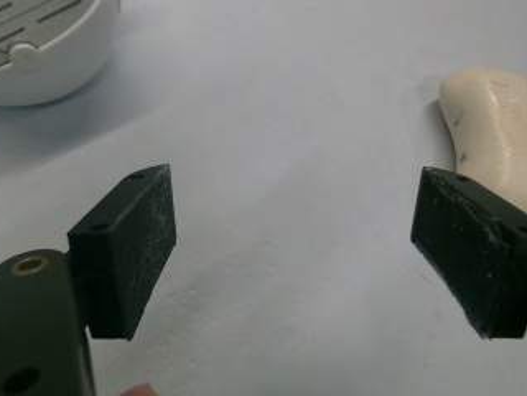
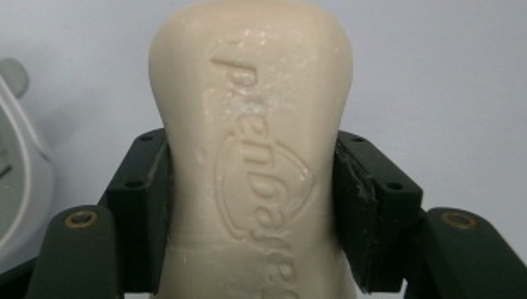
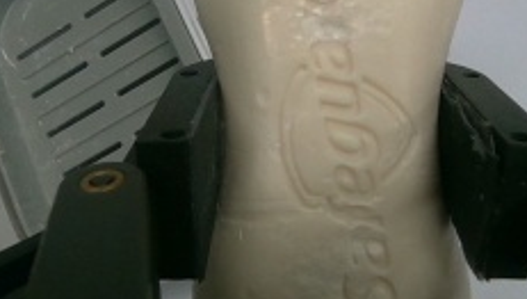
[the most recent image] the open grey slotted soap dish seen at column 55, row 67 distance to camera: 7.2 in
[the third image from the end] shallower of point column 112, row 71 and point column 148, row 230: Point column 148, row 230
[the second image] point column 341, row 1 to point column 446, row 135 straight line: 4.0 in
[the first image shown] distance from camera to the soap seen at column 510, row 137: 6.5 in
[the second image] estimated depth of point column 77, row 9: 8.3 in
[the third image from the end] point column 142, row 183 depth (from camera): 3.7 in
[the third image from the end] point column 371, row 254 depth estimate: 6.5 in
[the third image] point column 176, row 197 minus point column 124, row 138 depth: -3.8 in
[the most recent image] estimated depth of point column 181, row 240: 3.1 in
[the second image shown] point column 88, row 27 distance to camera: 8.3 in
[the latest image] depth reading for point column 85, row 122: 7.0 in
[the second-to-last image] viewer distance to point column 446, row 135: 8.7 in
